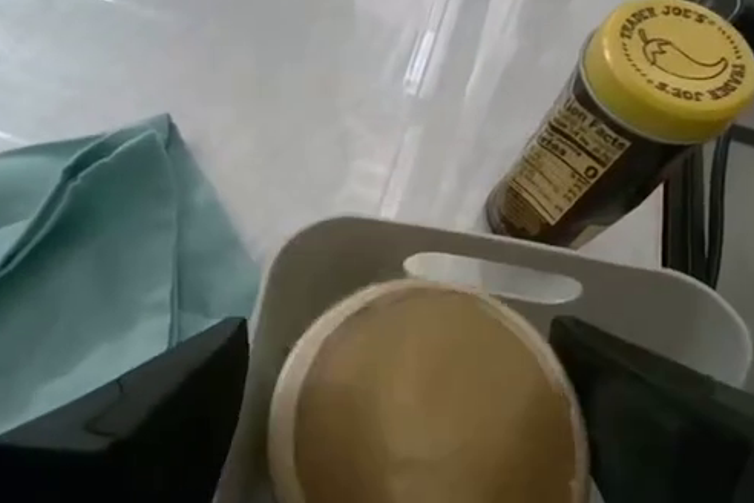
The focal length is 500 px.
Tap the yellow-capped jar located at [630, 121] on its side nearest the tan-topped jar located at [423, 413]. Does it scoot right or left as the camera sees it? Right
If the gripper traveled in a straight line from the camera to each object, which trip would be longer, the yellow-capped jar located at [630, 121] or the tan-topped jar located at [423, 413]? The yellow-capped jar
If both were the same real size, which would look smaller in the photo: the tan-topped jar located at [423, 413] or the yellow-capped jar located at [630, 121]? The yellow-capped jar
